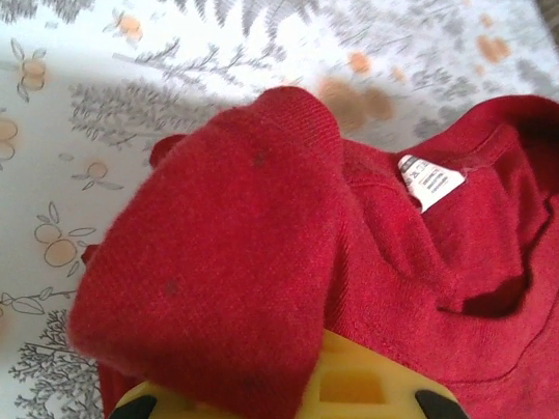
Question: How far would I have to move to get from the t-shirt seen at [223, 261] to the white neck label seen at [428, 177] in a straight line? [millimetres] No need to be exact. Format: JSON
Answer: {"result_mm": 112}

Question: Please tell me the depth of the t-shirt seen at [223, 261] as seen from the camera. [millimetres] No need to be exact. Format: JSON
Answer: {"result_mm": 62}

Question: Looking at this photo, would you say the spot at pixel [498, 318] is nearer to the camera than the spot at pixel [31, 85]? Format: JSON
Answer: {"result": true}

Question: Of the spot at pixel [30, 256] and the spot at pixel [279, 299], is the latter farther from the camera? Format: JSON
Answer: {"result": false}

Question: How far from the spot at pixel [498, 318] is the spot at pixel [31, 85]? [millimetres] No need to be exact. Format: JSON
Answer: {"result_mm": 225}

